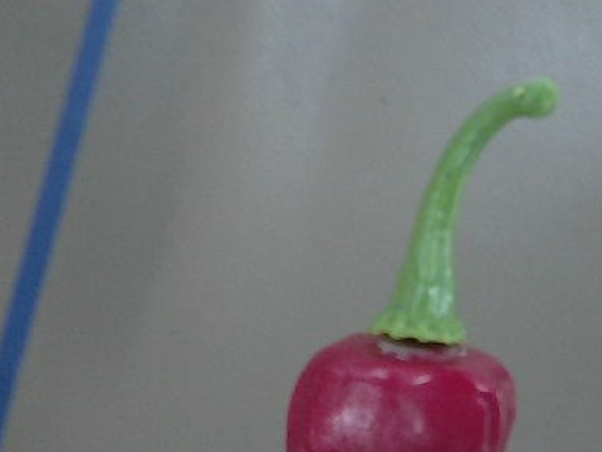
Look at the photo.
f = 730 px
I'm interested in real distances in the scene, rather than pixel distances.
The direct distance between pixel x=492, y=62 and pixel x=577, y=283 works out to 10.6 centimetres.
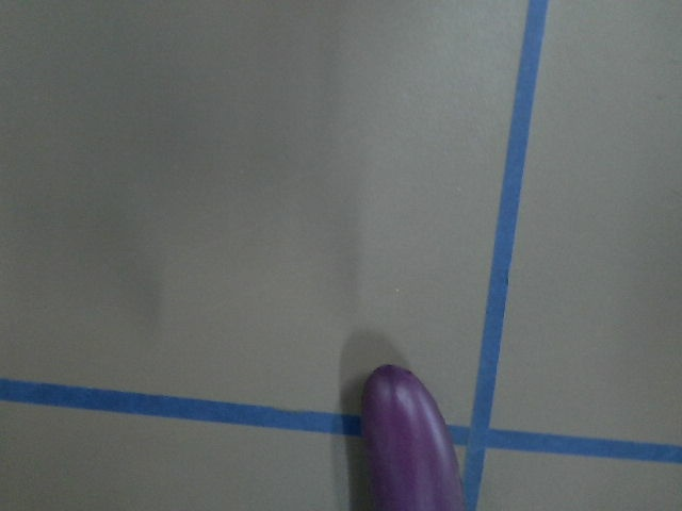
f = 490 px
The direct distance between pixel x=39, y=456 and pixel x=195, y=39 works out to 20.1 centimetres.
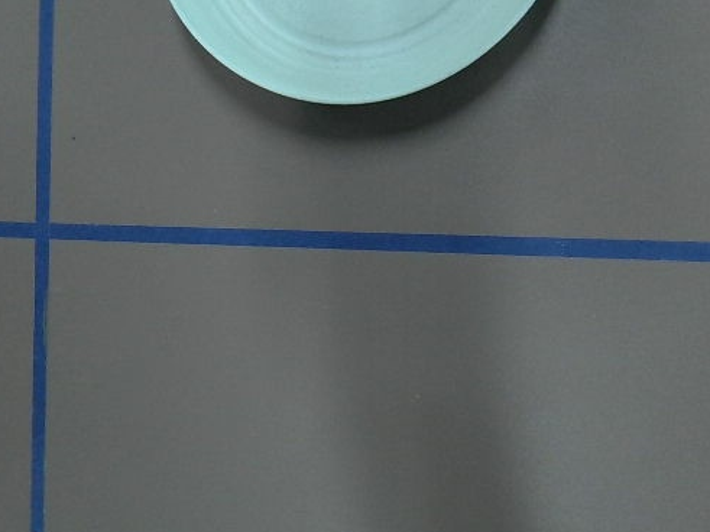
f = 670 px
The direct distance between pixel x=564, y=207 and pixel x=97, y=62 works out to 29.0 centimetres.
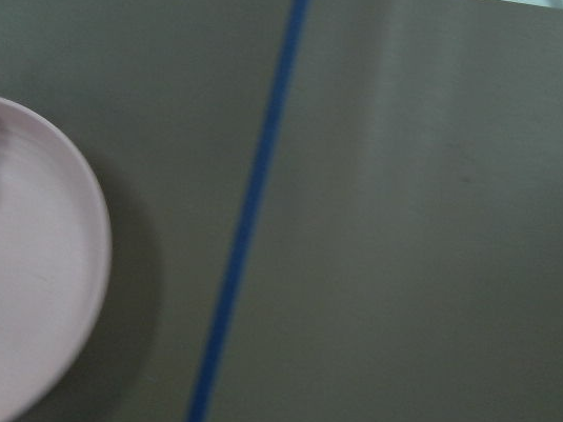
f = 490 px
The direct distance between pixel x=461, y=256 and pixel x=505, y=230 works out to 3.0 centimetres.
